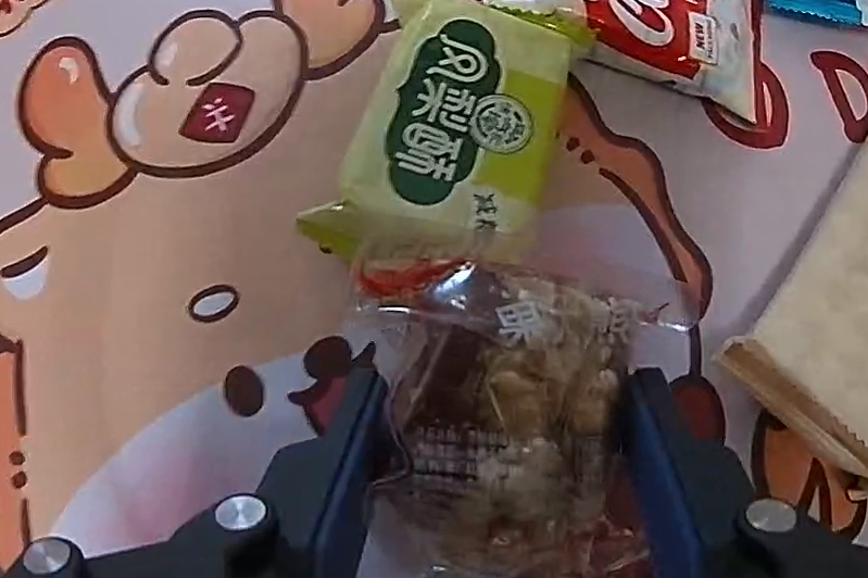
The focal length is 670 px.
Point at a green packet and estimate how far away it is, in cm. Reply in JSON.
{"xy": [460, 124], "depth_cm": 13.5}
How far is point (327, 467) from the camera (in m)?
0.083
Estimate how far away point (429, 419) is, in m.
0.094
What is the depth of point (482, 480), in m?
0.093
